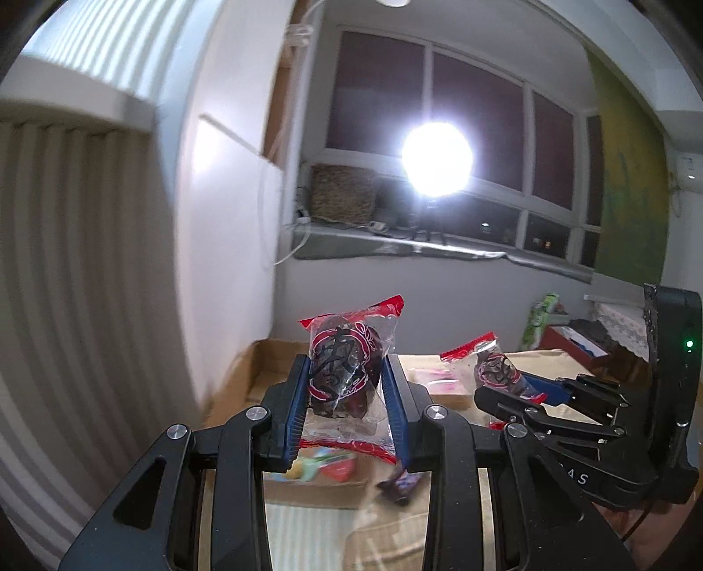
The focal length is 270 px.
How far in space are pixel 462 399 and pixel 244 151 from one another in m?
0.538

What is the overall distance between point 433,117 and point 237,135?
1.557 m

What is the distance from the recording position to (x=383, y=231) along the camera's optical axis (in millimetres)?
1181

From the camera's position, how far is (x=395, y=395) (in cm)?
8.7

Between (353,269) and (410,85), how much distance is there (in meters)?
1.367

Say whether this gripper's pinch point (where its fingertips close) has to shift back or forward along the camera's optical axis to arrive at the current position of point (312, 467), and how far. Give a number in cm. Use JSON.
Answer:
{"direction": "forward", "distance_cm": 11.3}

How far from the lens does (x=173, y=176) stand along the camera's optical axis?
19.5 centimetres

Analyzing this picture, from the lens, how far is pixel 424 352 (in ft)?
3.355

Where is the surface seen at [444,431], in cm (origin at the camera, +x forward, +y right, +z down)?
(6.5, 2.7, 3.9)

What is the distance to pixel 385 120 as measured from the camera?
1.402 meters

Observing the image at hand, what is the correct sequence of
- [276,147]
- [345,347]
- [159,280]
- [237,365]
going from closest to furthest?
[345,347] < [159,280] < [237,365] < [276,147]

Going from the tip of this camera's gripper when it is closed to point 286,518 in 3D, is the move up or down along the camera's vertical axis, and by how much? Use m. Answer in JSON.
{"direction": "down", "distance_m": 0.182}

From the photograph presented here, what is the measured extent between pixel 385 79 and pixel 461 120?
0.567 meters

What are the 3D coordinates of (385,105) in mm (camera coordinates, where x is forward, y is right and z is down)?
(1370, 238, -1156)

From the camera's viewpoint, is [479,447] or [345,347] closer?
[479,447]

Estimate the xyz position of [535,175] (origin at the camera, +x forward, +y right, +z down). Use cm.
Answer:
(153.9, 143.3, -89.1)

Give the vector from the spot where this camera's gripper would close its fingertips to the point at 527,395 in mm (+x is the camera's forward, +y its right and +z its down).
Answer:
(14, 124, 35)

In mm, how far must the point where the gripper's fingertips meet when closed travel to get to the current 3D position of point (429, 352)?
975

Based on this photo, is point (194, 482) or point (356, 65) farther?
point (356, 65)

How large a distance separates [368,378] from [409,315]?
2.926ft

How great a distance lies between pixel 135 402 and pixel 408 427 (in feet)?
1.272

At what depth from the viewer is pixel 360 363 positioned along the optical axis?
0.339ft

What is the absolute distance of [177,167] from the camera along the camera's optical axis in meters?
0.194

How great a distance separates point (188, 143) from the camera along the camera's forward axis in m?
0.199

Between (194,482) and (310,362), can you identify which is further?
(310,362)

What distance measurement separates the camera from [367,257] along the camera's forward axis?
889 millimetres

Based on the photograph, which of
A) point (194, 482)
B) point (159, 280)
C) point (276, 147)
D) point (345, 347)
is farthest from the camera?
point (276, 147)
